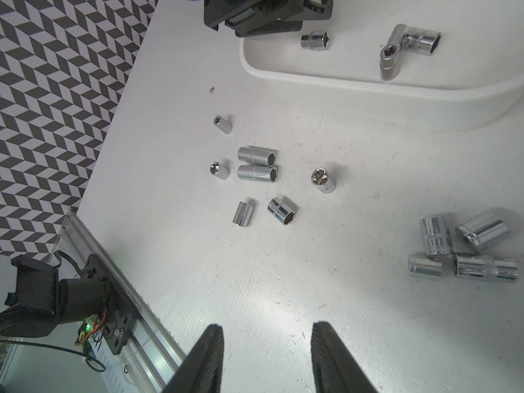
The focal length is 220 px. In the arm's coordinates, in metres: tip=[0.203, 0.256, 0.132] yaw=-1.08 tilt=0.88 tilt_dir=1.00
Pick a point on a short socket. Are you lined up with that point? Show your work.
Short socket: pixel (323, 182)
Spot straight below the gripper: (323, 299)
Offset right in the image ≈ 0.012 m
Offset up in the image ≈ 0.095 m
Image right, in the arm's axes = (cos(yaw), sin(yaw)) = (cos(-1.08), sin(-1.08)) = (0.471, -0.882)
Image up, in the arm's axes = (-sin(yaw), cos(yaw)) = (0.882, 0.471)
Move = offset right × image right + offset up × image up = 0.012 × (0.471, -0.882) + 0.095 × (0.882, 0.471) = (0.089, 0.034) m
New position = tip + move = (0.203, 0.256) + (0.089, 0.034) = (0.292, 0.290) m
Distance to move = √(0.089² + 0.034²) = 0.095 m
Lined up (within 0.02 m)? 0.095 ≥ 0.02, so no
